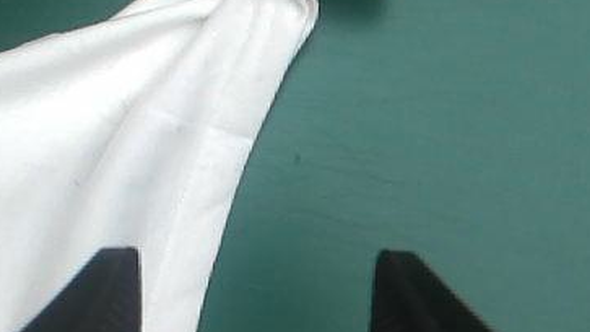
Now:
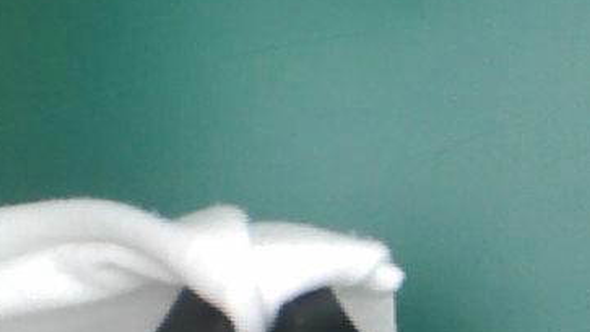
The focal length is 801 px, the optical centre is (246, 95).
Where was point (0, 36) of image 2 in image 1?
out of view
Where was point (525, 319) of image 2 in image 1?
out of view
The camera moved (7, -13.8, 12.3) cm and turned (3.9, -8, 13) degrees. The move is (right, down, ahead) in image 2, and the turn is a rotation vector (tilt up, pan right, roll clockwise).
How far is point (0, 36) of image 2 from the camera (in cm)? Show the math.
In image 1: out of view, so can't triangulate
Depth ≈ 26.0 cm
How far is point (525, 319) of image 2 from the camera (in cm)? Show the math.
In image 1: out of view, so can't triangulate
Depth ≈ 21.1 cm
